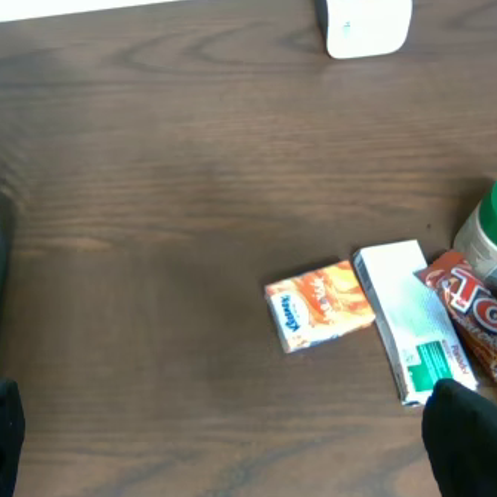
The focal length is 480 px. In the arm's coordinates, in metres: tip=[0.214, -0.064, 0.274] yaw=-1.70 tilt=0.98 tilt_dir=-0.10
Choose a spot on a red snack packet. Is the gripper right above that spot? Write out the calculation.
Red snack packet: pixel (478, 315)
Spot straight below the gripper: (237, 484)
Error right in the picture ≈ 0.182 m
Error up in the picture ≈ 0.110 m
Picture right, in the arm's axes = (cos(yaw), sin(yaw)) = (cos(-1.70), sin(-1.70)) = (-0.129, -0.992)
Picture up, in the arm's axes = (-sin(yaw), cos(yaw)) = (0.992, -0.129)
Move = error right · picture right + error up · picture up = 0.182 · (-0.129, -0.992) + 0.110 · (0.992, -0.129) = (0.086, -0.195) m
Target = tip + move = (0.214, -0.064) + (0.086, -0.195) = (0.300, -0.259) m
Distance to move = √(0.086² + (-0.195)²) = 0.213 m
Lined up (within 0.02 m)? 0.213 ≥ 0.02, so no
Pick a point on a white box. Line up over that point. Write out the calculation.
White box: pixel (416, 328)
Spot straight below the gripper: (237, 484)
Error right in the picture ≈ 0.139 m
Error up in the picture ≈ 0.105 m
Picture right, in the arm's axes = (cos(yaw), sin(yaw)) = (cos(-1.70), sin(-1.70)) = (-0.129, -0.992)
Picture up, in the arm's axes = (-sin(yaw), cos(yaw)) = (0.992, -0.129)
Move = error right · picture right + error up · picture up = 0.139 · (-0.129, -0.992) + 0.105 · (0.992, -0.129) = (0.086, -0.151) m
Target = tip + move = (0.214, -0.064) + (0.086, -0.151) = (0.300, -0.215) m
Distance to move = √(0.086² + (-0.151)²) = 0.174 m
Already lined up (within 0.02 m)? 0.174 ≥ 0.02, so no
